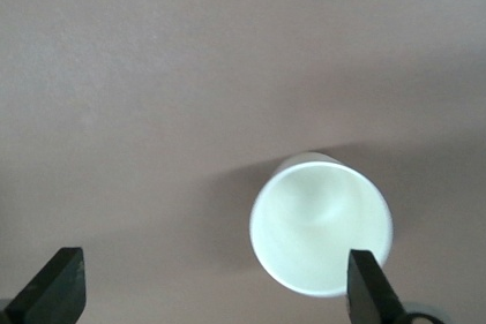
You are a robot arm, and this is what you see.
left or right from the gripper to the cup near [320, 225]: right
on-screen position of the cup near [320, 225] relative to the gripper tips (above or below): above
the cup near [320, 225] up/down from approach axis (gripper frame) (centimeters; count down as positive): 4.1
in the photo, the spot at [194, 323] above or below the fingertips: below
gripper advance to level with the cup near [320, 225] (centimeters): 16.1
